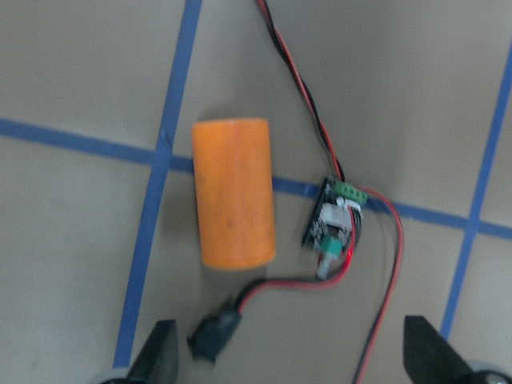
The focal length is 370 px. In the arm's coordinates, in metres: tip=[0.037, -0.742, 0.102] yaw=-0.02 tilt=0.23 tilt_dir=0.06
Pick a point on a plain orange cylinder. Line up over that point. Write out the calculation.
Plain orange cylinder: pixel (234, 193)
Going straight down, the gripper lands at: (245, 265)
Gap right in the picture ≈ -0.011 m
Gap up in the picture ≈ 0.053 m
Picture right, in the arm's axes = (cos(yaw), sin(yaw)) = (cos(-0.02), sin(-0.02)) = (1.000, -0.020)
Picture up, in the arm's axes = (-sin(yaw), cos(yaw)) = (0.020, 1.000)
Move = gap right × picture right + gap up × picture up = -0.011 × (1.000, -0.020) + 0.053 × (0.020, 1.000) = (-0.010, 0.053) m
Target = tip + move = (0.037, -0.742) + (-0.010, 0.053) = (0.027, -0.689) m
Length of the move = √((-0.010)² + 0.053²) = 0.054 m
Lined up to begin with (within 0.02 m)? 0.054 ≥ 0.02, so no
